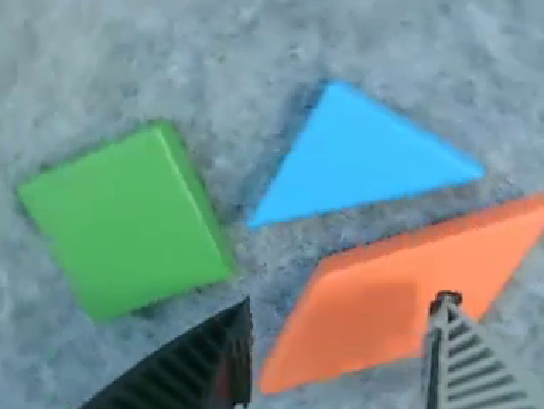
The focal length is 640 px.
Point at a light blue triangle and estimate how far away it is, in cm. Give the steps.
Location: (361, 156)
Opposite edges: (342, 82), (367, 203)
Apparent span = √((367 - 342)² + (203 - 82)²) = 124 px
Real span ≈ 2.4 cm
Depth = focal length · real span / apparent span = 640 · 2.4 / 124 = 12.4 cm
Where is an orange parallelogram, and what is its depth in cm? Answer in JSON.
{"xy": [400, 293], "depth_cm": 13.6}
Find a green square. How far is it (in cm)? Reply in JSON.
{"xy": [129, 218], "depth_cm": 13.5}
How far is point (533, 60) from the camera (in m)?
0.124
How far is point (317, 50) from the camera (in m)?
0.127
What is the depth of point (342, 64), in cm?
12.7
